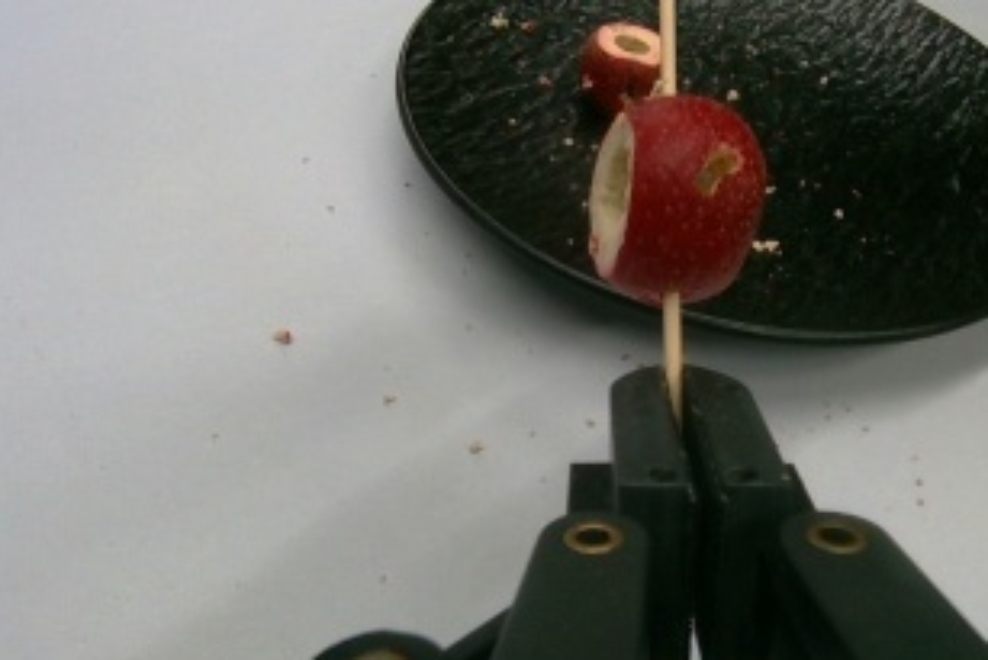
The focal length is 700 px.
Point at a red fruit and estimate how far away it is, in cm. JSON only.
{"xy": [680, 175], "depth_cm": 8.3}
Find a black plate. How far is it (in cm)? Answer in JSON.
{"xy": [925, 198], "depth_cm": 21.1}
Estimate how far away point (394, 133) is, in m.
0.220
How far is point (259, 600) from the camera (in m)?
0.132
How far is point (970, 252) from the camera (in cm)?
19.1
